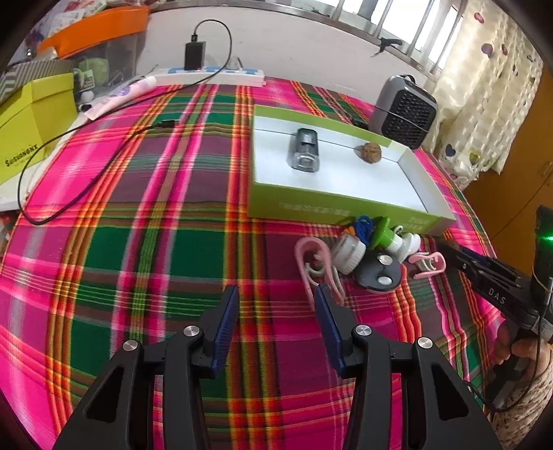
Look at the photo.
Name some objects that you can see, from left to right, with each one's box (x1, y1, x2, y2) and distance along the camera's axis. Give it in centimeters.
- white plastic cap: [144, 75, 157, 89]; 26.2 cm
- white power strip: [149, 66, 265, 87]; 33.5 cm
- yellow green box: [247, 105, 456, 236]; 21.2 cm
- pink clip: [294, 237, 345, 307]; 14.5 cm
- white plastic cap: [331, 232, 366, 275]; 13.8 cm
- black round device: [353, 250, 402, 292]; 14.2 cm
- grey portable heater: [368, 75, 437, 150]; 26.2 cm
- white plastic cap: [395, 233, 421, 263]; 14.8 cm
- pink clip: [407, 252, 446, 279]; 16.7 cm

